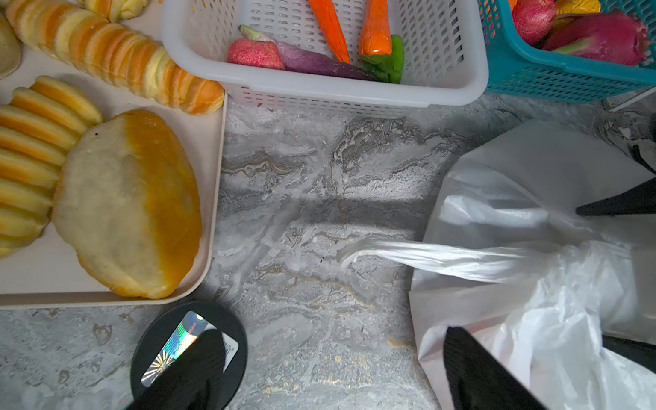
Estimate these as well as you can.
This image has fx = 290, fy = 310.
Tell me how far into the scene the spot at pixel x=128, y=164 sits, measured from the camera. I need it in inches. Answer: About 8.3 in.
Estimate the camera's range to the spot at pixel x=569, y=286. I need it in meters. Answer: About 0.193 m.
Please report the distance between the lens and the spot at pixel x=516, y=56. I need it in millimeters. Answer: About 271 mm.
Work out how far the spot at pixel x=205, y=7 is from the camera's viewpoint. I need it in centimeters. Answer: About 23.9 cm.
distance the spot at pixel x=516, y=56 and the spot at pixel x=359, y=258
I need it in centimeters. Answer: About 24.7 cm.
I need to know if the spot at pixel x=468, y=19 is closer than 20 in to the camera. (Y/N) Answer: Y.
